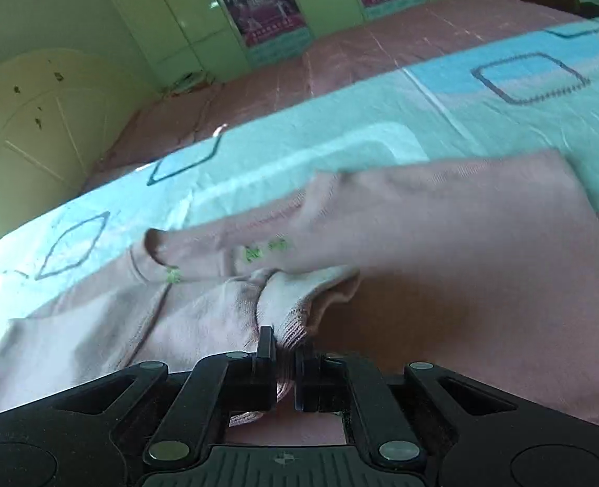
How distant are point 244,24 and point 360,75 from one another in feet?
4.565

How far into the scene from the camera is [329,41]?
1.543m

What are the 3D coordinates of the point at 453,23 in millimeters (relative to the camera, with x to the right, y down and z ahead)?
(567, -795, 1184)

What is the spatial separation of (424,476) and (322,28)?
7.931ft

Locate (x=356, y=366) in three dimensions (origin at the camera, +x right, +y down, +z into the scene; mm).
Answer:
(14, 30, 92)

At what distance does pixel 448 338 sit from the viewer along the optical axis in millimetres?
179

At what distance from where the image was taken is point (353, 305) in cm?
21.8

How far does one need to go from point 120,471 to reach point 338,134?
361mm

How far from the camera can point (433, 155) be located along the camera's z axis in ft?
0.964

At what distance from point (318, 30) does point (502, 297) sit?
7.564ft

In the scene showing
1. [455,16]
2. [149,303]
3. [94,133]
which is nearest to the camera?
[149,303]

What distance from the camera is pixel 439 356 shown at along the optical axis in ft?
0.574

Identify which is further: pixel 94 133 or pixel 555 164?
pixel 94 133

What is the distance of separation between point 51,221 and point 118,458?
2.019 feet

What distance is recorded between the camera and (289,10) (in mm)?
2008

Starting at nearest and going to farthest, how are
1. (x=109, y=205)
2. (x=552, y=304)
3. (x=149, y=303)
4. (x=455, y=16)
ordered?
(x=552, y=304) < (x=149, y=303) < (x=109, y=205) < (x=455, y=16)

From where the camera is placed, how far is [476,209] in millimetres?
229

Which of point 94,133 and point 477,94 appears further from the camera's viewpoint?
point 94,133

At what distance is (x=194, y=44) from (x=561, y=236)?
2422 mm

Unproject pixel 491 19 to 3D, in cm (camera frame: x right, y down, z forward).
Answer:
(67.0, -77.0, 107.9)

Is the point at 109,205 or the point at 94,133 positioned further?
the point at 94,133

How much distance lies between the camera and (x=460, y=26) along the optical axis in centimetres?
113.3

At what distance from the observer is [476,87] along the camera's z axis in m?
0.345
